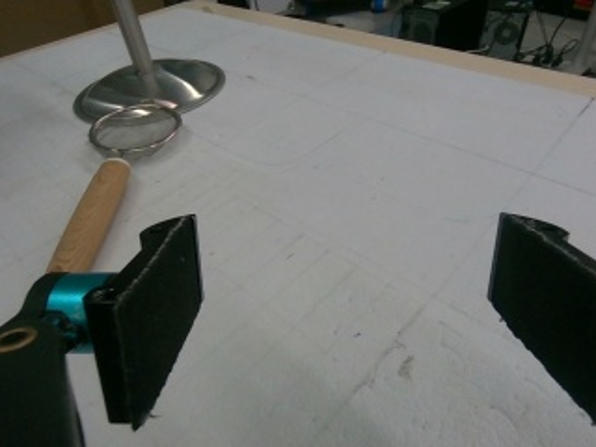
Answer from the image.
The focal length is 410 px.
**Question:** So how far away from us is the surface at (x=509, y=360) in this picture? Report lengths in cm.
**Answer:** ~16.5 cm

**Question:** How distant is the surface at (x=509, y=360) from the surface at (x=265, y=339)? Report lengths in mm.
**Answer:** ~104 mm

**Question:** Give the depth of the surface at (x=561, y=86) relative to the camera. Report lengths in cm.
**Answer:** ~34.5 cm

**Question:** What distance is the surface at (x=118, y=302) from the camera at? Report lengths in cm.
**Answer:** ~6.5 cm

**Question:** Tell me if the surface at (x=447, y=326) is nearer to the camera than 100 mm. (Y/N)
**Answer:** N

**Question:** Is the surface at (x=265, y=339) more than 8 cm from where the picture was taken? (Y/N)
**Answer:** Y

